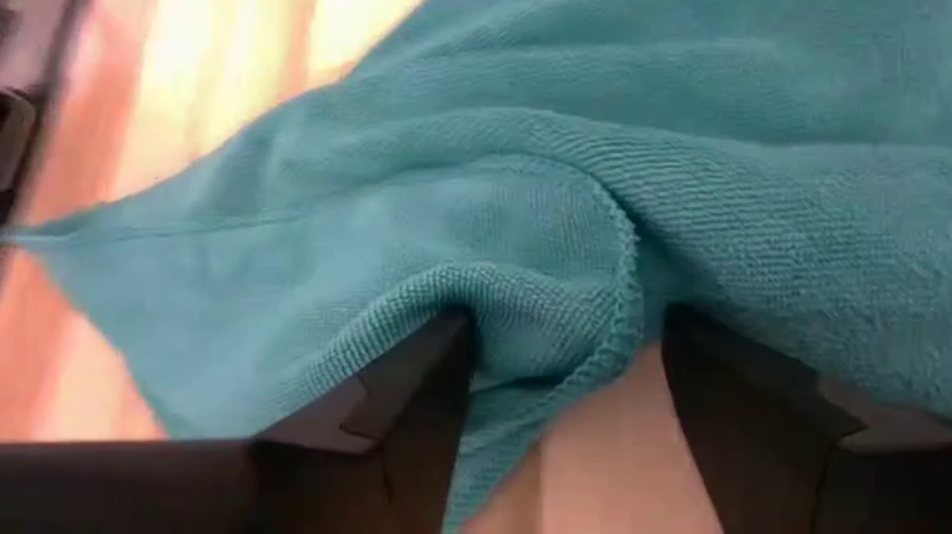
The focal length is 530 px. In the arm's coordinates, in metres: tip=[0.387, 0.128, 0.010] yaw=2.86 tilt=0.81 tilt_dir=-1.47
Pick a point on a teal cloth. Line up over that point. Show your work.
Teal cloth: at (720, 125)
Going straight down, the gripper lands at: (576, 330)
Offset right in the image ≈ 0.033 m
Offset up in the image ≈ 0.042 m
Image right, in the arm's axes = (cos(yaw), sin(yaw)) = (cos(2.86), sin(2.86)) = (-0.961, 0.278)
Image up, in the arm's axes = (-sin(yaw), cos(yaw)) = (-0.278, -0.961)
Move = offset right · image right + offset up · image up = 0.033 · (-0.961, 0.278) + 0.042 · (-0.278, -0.961) = (-0.043, -0.031) m
New position = tip + move = (0.387, 0.128) + (-0.043, -0.031) = (0.344, 0.097) m
Length of the move = √((-0.043)² + (-0.031)²) = 0.053 m
Lined up before the move (within 0.02 m)? 0.053 ≥ 0.02, so no
